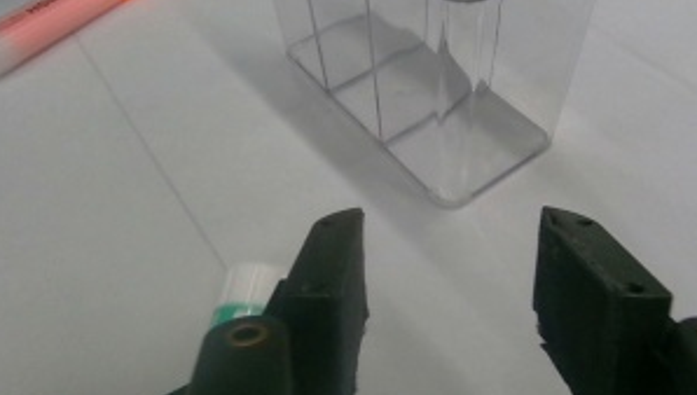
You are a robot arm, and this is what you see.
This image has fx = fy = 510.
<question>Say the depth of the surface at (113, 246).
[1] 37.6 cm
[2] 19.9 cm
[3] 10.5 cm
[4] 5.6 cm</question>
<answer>[2]</answer>
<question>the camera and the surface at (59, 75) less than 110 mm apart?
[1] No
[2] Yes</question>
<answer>[1]</answer>
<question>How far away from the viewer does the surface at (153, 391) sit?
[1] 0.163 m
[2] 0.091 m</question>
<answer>[1]</answer>
